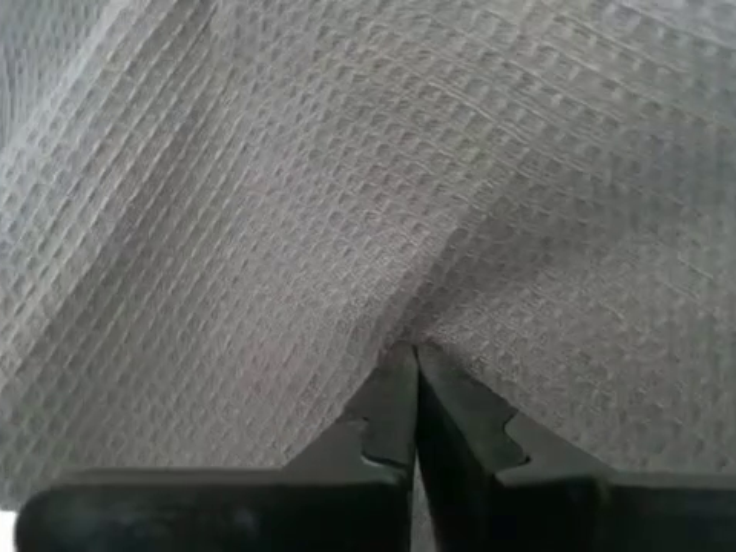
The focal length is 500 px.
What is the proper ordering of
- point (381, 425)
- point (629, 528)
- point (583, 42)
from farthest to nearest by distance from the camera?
point (583, 42) > point (381, 425) > point (629, 528)

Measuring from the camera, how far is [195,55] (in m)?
0.104

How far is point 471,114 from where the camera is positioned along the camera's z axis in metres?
0.100

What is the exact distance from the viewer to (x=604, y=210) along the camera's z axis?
0.096 m

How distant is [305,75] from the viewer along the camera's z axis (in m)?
0.104

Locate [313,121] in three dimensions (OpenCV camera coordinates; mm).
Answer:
(-12, -33, 106)

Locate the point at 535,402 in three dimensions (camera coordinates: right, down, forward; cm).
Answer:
(3.4, 2.6, 10.0)

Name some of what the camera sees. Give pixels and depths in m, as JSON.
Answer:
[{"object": "towel", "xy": [416, 313], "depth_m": 0.106}]

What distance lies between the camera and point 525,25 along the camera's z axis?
0.314ft

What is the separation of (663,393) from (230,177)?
0.098m

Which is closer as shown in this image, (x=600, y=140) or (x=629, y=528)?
(x=629, y=528)

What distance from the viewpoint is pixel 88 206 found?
105 mm

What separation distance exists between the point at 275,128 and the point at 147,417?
0.233 ft

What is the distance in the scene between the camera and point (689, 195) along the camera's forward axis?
3.63 inches

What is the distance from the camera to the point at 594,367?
0.097 meters

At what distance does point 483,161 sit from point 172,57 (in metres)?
0.068

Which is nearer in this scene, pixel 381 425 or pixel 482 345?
pixel 381 425

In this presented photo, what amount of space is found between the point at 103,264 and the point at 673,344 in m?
0.117
